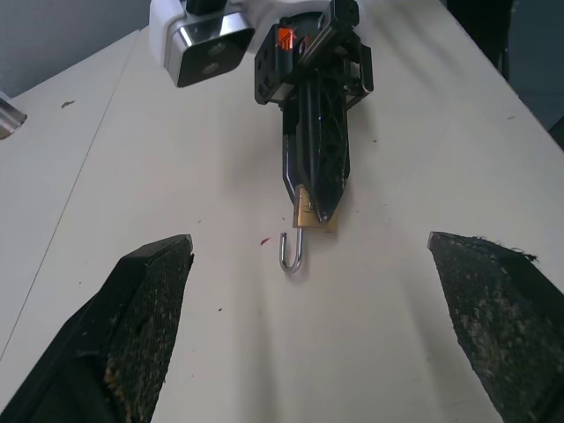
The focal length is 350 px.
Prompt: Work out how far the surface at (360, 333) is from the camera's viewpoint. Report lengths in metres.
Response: 0.163

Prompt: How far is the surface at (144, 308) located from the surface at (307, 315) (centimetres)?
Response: 12.2

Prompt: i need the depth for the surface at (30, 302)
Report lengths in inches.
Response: 11.3

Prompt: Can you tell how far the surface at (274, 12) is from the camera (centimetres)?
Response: 17.2

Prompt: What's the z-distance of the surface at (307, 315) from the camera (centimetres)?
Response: 17.9

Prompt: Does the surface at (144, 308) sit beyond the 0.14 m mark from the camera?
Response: no

